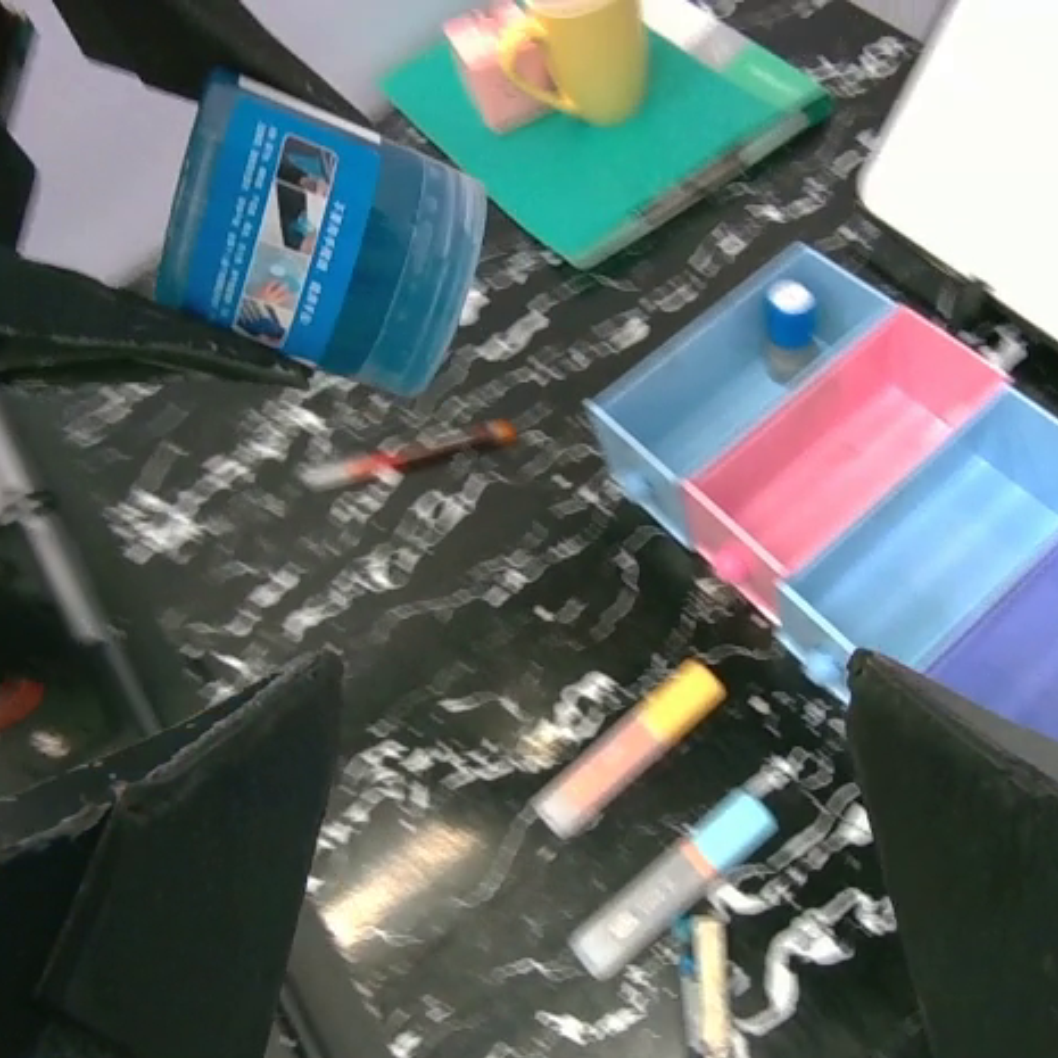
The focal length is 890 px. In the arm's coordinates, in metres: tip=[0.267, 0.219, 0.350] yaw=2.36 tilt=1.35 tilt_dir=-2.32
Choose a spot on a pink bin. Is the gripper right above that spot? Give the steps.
Pink bin: pixel (767, 506)
Going straight down, the gripper lands at: (683, 897)
Offset right in the image ≈ 0.060 m
Offset up in the image ≈ 0.220 m
Image right, in the arm's axes = (cos(yaw), sin(yaw)) = (cos(2.36), sin(2.36)) = (-0.710, 0.704)
Image up, in the arm's axes = (-sin(yaw), cos(yaw)) = (-0.704, -0.710)
Move = offset right * image right + offset up * image up = 0.060 * (-0.710, 0.704) + 0.220 * (-0.704, -0.710) = (-0.197, -0.114) m
New position = tip + move = (0.267, 0.219) + (-0.197, -0.114) = (0.070, 0.105) m
Distance to move = sqrt((-0.197)^2 + (-0.114)^2) = 0.228 m
Lined up (within 0.02 m)? 0.228 >= 0.02, so no
